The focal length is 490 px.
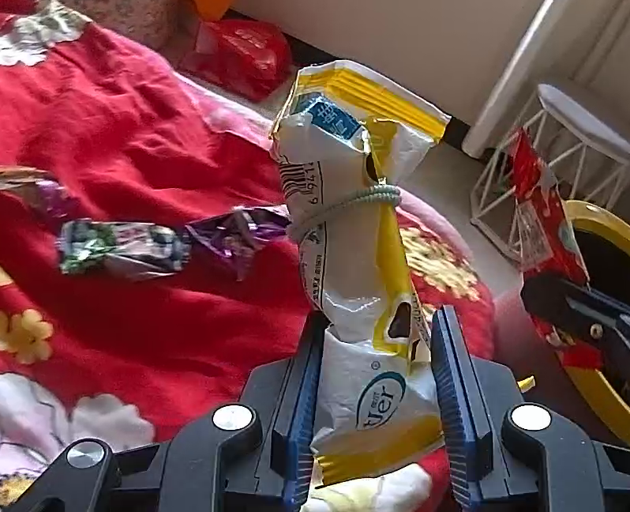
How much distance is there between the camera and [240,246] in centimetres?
29.0

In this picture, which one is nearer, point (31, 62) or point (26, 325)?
point (26, 325)

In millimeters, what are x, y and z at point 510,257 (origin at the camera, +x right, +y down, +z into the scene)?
(523, 9, 1236)

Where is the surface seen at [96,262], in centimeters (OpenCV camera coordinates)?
(-11.6, 0.5, 24.0)

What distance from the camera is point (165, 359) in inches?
9.64

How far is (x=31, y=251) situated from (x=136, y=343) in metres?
0.082

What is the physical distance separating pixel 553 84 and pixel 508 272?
0.505 meters

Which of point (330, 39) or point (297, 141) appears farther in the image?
point (330, 39)

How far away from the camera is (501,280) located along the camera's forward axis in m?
1.170

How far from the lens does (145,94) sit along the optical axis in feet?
1.241

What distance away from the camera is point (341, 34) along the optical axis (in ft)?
4.938

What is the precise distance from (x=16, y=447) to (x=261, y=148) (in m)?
0.280

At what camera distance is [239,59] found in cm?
137.9

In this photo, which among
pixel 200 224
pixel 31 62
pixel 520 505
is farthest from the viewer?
pixel 31 62

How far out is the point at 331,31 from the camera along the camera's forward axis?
1.514m

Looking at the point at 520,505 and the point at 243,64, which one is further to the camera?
the point at 243,64

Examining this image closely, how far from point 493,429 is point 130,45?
463 mm

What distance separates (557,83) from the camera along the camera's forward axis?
1.087 m

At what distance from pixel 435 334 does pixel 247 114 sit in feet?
1.254

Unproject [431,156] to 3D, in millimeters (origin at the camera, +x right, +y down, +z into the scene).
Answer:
(367, -316, 1489)

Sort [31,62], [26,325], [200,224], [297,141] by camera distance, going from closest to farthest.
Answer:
1. [297,141]
2. [26,325]
3. [200,224]
4. [31,62]

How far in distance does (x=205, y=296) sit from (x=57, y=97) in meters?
0.216

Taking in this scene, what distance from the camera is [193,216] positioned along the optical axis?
0.306 meters
